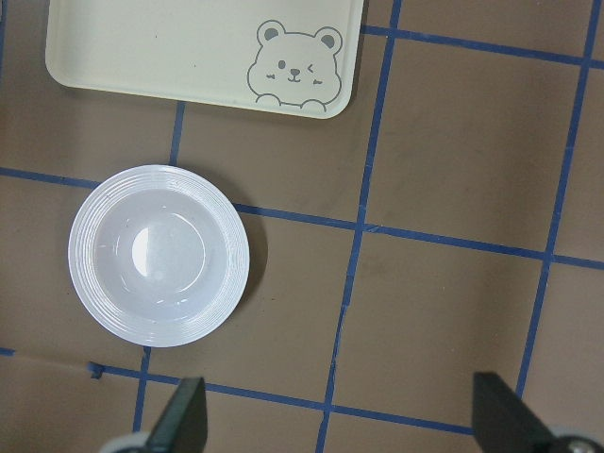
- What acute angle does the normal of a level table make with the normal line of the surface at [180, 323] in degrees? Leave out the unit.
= 20
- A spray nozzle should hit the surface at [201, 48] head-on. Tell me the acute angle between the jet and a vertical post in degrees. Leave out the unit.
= 0
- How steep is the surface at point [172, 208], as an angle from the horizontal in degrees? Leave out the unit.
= 24
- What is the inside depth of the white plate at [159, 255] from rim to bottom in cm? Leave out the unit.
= 2.4
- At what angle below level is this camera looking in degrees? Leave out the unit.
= 85
